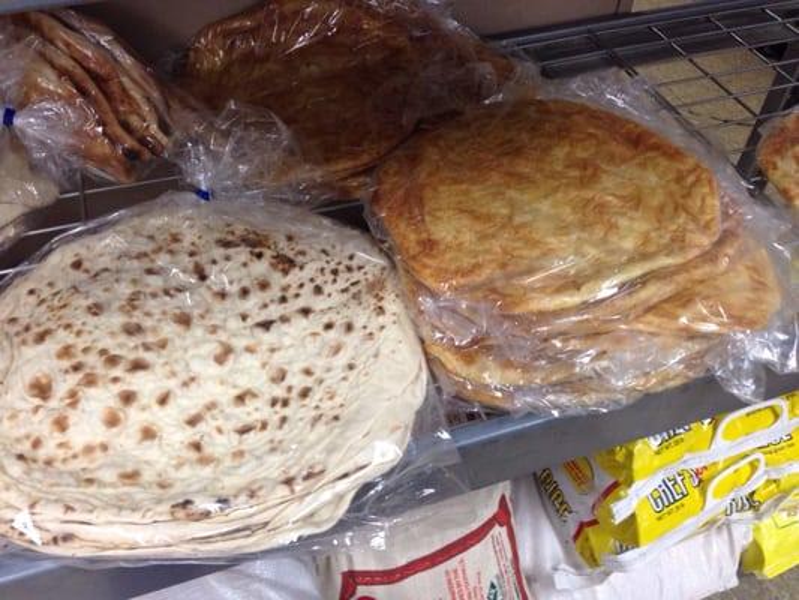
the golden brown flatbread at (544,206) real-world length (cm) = 30.0
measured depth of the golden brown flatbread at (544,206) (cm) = 109.2
